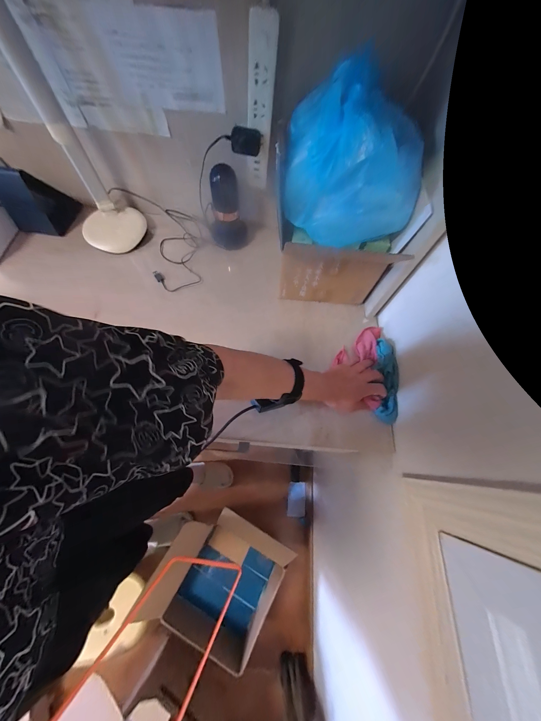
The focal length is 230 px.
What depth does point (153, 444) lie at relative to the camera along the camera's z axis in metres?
0.159

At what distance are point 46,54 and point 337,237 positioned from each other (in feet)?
1.952

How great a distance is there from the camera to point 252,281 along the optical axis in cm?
56.7

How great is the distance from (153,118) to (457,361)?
0.711 meters

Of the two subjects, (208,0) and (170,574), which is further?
(170,574)

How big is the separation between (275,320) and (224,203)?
13.00 inches

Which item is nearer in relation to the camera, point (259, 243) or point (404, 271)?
point (404, 271)

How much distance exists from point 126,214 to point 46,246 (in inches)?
8.34

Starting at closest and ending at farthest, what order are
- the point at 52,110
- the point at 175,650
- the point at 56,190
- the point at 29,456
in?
the point at 29,456
the point at 52,110
the point at 56,190
the point at 175,650

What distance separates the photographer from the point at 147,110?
0.441 m

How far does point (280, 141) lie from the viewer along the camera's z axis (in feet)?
1.434

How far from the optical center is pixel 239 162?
1.558 feet

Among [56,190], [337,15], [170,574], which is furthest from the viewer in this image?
[170,574]

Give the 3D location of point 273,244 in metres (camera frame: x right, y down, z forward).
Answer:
(0.007, -0.308, 0.602)

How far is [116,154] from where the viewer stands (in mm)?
533

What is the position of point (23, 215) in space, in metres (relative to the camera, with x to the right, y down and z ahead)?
(-0.598, -0.351, 0.549)

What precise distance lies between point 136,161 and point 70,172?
149 millimetres

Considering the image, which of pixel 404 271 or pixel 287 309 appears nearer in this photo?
pixel 404 271

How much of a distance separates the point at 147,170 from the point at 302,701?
1604 millimetres

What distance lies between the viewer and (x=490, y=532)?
239 millimetres

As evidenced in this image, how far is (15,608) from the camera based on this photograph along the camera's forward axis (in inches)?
5.52

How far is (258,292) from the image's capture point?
0.557 metres

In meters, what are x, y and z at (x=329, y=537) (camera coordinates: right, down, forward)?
(0.207, 0.619, 0.792)
